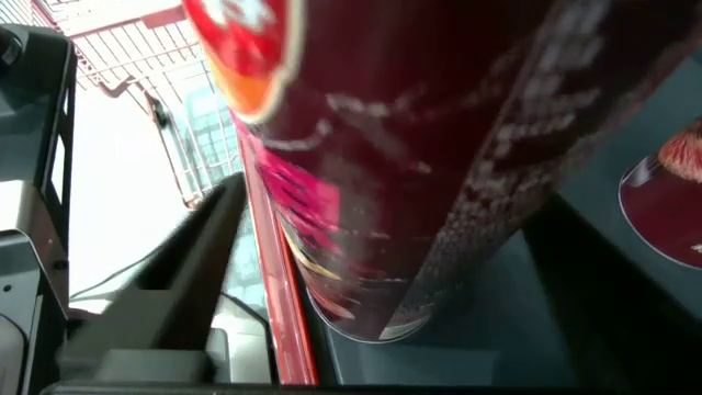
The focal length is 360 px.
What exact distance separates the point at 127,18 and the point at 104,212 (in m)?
0.815

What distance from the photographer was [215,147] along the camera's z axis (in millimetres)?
1292

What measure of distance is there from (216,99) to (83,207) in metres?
0.588

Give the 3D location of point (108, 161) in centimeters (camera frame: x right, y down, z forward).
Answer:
(-84.6, -12.8, 124.9)

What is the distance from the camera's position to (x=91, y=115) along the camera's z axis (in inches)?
51.54

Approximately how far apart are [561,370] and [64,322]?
0.400 metres

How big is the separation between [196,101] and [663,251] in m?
1.465

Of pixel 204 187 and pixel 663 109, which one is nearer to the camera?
pixel 663 109

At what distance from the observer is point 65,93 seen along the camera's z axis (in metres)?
0.393

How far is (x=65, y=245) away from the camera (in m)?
0.350

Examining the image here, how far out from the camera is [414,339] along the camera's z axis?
0.531 ft

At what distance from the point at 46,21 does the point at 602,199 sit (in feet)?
3.553

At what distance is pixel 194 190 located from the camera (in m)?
1.197

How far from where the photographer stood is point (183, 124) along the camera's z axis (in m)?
1.335

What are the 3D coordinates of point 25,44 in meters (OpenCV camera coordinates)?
(-0.352, -0.168, 0.388)

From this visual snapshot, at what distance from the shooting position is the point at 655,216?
0.576 feet

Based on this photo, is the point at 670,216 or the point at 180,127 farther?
the point at 180,127

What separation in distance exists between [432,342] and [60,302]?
349 mm

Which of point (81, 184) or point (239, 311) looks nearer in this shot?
point (239, 311)

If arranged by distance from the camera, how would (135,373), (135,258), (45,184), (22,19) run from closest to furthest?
(135,373), (45,184), (22,19), (135,258)

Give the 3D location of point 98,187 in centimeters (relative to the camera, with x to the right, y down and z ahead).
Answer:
(-85.7, -3.8, 121.5)

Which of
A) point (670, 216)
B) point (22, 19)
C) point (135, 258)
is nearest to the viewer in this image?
point (670, 216)

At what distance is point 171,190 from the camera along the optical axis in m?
1.200
